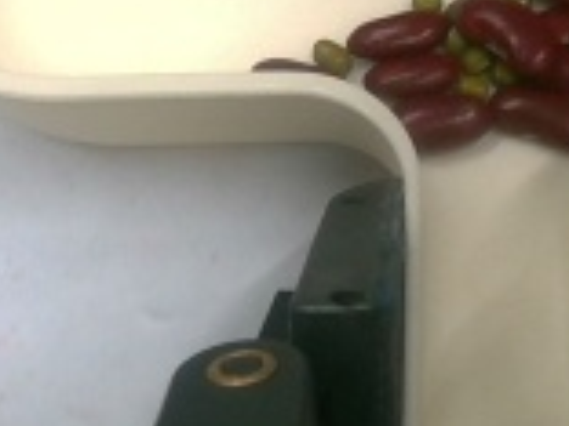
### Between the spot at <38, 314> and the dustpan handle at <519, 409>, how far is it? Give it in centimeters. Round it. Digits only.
7

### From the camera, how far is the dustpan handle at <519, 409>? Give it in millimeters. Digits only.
97

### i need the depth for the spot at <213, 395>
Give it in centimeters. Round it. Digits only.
7

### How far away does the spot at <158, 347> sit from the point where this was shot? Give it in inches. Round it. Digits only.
5

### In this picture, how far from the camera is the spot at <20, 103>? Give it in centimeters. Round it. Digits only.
10

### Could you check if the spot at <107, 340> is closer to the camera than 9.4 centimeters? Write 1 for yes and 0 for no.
0

